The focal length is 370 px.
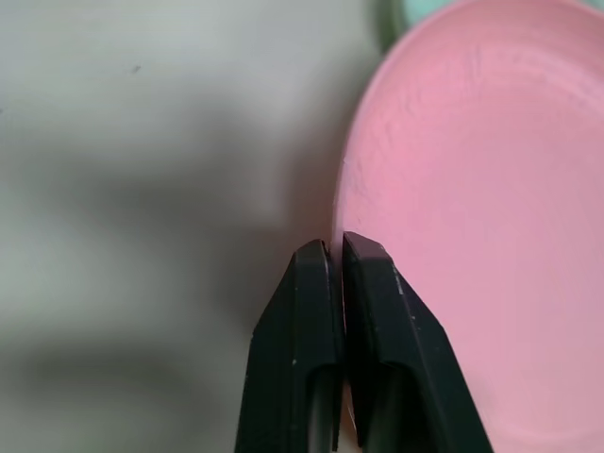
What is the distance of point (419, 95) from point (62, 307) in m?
0.130

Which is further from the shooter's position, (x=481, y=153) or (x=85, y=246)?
(x=481, y=153)

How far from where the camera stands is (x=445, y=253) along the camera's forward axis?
0.129m

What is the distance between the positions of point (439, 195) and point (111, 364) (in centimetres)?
11.6

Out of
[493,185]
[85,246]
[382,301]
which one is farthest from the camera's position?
[493,185]

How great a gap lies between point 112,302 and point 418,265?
0.308 feet

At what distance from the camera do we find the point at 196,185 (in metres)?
0.121

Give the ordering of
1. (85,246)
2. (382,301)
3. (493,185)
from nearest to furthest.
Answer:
(382,301)
(85,246)
(493,185)

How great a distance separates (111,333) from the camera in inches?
3.79

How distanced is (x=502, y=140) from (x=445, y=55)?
1.73 inches

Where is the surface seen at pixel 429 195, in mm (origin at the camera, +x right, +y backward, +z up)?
(47, -133, 12)

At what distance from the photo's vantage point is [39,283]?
3.71 inches

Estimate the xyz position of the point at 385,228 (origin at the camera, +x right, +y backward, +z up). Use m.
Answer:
(0.029, -0.122, 0.000)

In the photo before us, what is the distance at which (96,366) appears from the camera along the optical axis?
92 mm

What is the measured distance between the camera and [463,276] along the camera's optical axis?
129 millimetres

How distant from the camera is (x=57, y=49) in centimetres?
11.8

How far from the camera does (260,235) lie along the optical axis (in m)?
0.122

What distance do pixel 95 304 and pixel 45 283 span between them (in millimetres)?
13

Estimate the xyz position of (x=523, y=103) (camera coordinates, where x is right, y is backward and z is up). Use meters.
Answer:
(0.096, -0.157, 0.053)

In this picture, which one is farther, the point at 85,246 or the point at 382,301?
the point at 85,246

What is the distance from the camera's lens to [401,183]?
5.04 inches

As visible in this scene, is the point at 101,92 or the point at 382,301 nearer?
the point at 382,301
